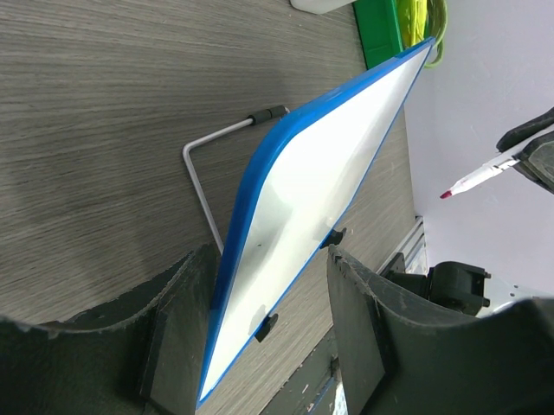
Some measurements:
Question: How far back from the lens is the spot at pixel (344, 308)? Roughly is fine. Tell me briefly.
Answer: The range from the camera to the spot at pixel (344, 308) is 11 cm.

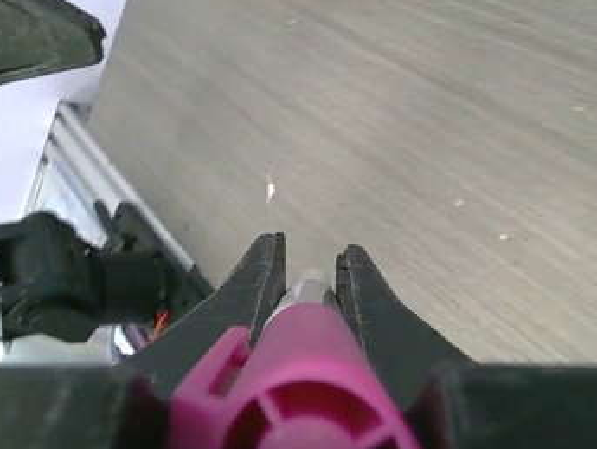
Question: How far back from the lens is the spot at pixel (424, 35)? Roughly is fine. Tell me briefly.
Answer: The range from the camera to the spot at pixel (424, 35) is 41 cm.

